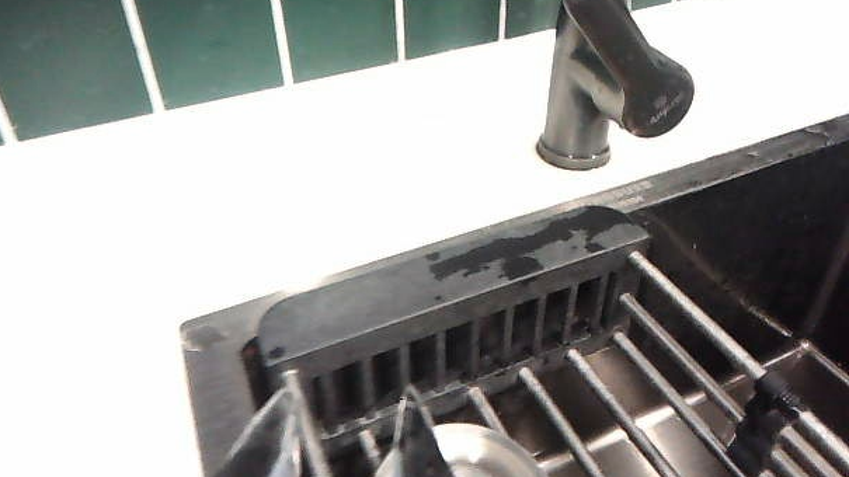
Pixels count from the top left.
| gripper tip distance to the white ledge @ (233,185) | 33 centimetres |
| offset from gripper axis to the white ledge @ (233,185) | 11 centimetres to the left, 13 centimetres down |
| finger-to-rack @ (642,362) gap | 31 centimetres |
